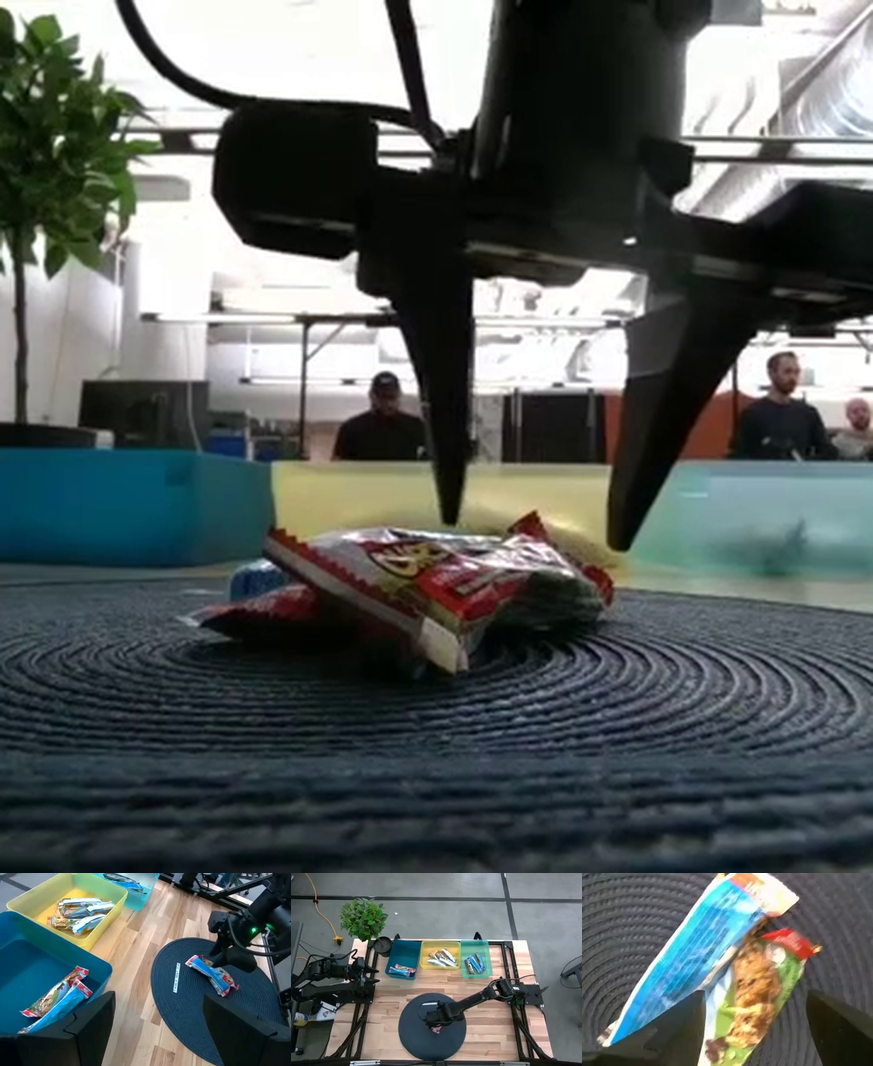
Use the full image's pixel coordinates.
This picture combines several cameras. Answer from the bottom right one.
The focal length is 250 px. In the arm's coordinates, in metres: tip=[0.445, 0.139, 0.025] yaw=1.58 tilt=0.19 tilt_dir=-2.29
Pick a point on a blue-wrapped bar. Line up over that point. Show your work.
Blue-wrapped bar: pixel (691, 949)
Where the gripper would land: (757, 992)
Offset right in the picture ≈ -0.030 m
Offset up in the picture ≈ 0.020 m
Picture right, in the arm's axes = (cos(yaw), sin(yaw)) = (cos(1.58), sin(1.58)) = (-0.009, 1.000)
Picture up, in the arm's axes = (-sin(yaw), cos(yaw)) = (-1.000, -0.009)
Move = offset right × picture right + offset up × picture up = -0.030 × (-0.009, 1.000) + 0.020 × (-1.000, -0.009) = (-0.020, -0.030) m
Goal = tip + move = (0.445, 0.139) + (-0.020, -0.030) = (0.425, 0.109) m
Length of the move = √((-0.020)² + (-0.030)²) = 0.036 m
Lined up already (within 0.02 m)? 0.036 ≥ 0.02, so no
